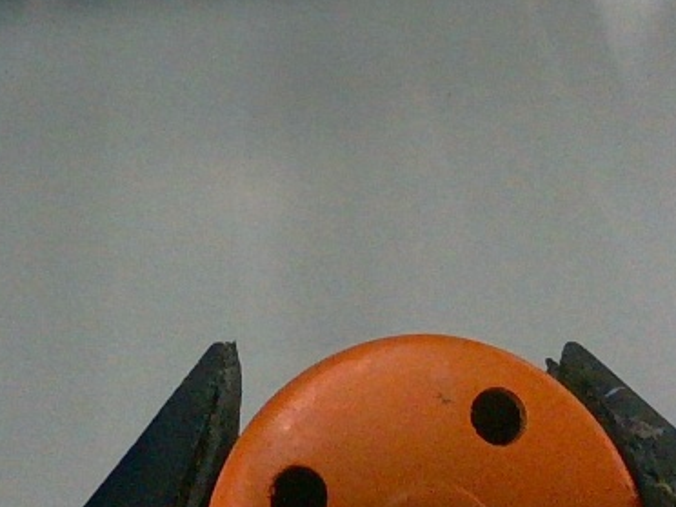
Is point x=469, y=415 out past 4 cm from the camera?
Yes.
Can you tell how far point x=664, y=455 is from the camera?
8.1 cm.
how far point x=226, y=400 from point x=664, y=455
5.7 cm.
